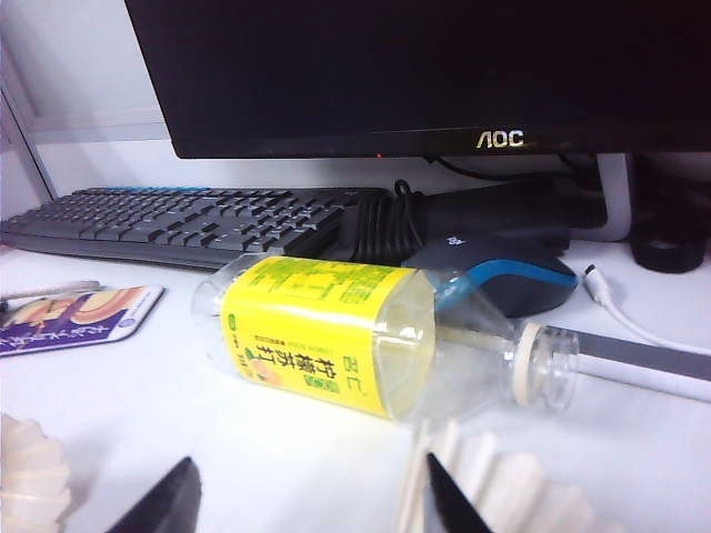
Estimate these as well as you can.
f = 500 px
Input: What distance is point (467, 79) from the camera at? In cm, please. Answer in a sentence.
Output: From where the picture was taken, point (467, 79) is about 24.9 cm away.
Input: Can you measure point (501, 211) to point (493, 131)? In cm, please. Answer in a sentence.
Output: The Euclidean distance from point (501, 211) to point (493, 131) measures 7.4 cm.
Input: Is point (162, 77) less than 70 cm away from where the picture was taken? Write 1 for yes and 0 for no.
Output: 1
